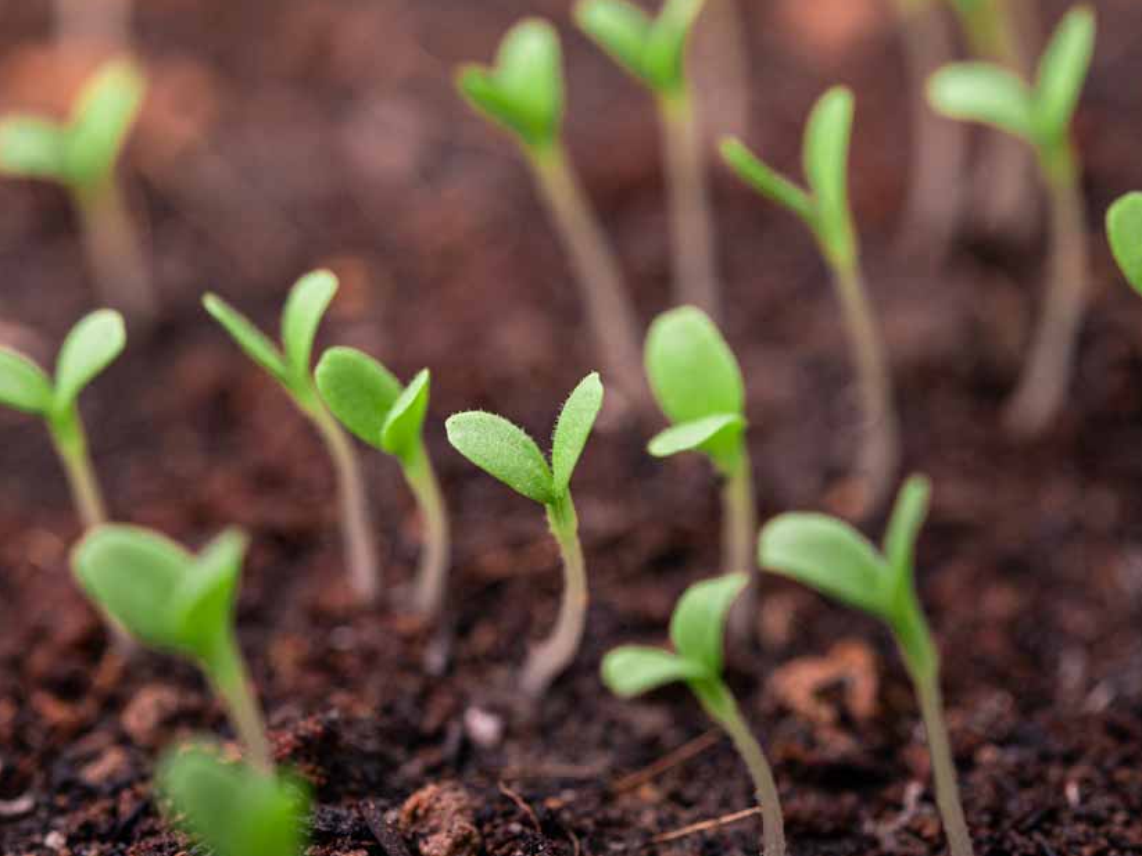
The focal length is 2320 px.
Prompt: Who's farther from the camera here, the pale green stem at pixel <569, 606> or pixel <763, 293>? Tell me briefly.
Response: Pixel <763, 293>, by depth.

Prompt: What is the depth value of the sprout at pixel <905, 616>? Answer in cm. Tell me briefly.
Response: About 16.6 centimeters from the camera.

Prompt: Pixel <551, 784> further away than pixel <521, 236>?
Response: no

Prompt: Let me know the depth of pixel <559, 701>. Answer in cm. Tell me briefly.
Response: The camera is 20.6 centimeters from pixel <559, 701>.

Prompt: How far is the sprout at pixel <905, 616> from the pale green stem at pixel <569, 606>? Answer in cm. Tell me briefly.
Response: My estimate is 3.8 centimeters.

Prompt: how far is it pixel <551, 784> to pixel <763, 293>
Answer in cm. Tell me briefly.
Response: That's roughly 7.8 centimeters.

